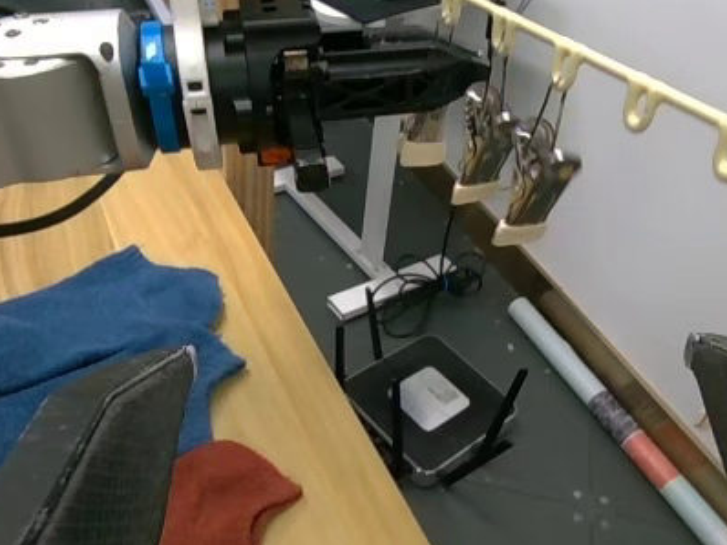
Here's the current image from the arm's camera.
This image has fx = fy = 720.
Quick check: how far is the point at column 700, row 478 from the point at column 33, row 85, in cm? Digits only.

112.5

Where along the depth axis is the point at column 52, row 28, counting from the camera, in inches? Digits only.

11.2

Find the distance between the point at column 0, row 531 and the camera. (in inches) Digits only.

2.4

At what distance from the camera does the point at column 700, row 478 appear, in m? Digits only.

1.094

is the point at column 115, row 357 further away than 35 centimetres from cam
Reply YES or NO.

YES.

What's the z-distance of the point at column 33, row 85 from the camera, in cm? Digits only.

26.7

